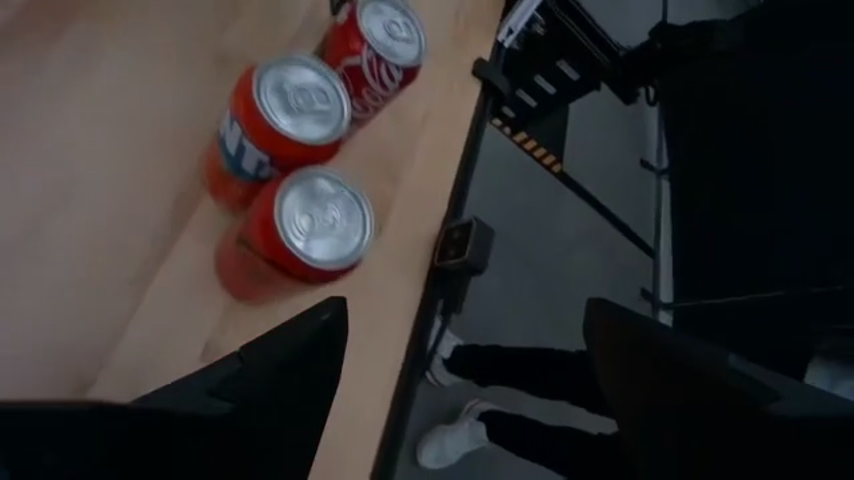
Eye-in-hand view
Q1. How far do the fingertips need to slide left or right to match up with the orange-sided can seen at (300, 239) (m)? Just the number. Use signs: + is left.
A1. +0.074

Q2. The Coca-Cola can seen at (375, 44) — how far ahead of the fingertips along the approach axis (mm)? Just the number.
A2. 200

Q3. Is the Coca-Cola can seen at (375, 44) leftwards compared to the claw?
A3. Yes

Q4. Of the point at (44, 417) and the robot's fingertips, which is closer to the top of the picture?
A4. The robot's fingertips

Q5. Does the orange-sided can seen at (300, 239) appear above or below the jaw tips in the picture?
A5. Above

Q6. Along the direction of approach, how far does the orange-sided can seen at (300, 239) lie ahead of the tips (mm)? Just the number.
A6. 104

